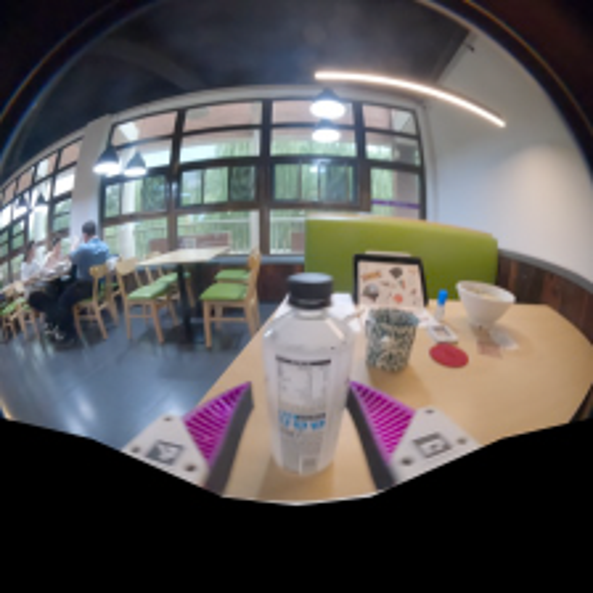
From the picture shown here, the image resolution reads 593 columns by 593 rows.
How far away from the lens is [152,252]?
2.743 m

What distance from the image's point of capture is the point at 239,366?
369mm

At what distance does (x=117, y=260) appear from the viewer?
2036mm

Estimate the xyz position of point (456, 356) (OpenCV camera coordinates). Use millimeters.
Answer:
(318, 122, 370)

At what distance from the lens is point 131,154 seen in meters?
2.265

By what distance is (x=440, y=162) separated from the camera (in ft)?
7.126

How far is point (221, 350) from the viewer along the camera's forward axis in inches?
74.71

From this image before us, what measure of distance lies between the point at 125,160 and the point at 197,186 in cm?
144.9

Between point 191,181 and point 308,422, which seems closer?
point 308,422

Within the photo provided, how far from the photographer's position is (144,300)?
69.59 inches

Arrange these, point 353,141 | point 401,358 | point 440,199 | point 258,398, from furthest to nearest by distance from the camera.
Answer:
point 353,141 → point 440,199 → point 401,358 → point 258,398

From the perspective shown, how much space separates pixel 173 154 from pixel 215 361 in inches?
112.31

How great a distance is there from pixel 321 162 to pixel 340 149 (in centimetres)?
34.7

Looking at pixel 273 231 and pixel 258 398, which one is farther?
pixel 273 231

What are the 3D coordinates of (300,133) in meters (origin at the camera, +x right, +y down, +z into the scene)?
(0.035, -2.270, 2.670)

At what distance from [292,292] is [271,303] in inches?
114.65

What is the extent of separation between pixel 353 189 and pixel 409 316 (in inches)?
118.38

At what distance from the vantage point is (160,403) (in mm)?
1154

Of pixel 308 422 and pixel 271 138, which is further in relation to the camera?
pixel 271 138

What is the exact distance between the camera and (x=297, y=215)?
3.047 m

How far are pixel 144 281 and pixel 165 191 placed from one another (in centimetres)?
135.1

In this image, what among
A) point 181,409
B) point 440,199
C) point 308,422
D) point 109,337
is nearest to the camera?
point 308,422

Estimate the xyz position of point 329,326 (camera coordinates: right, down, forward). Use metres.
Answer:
(0.019, 0.019, 0.139)
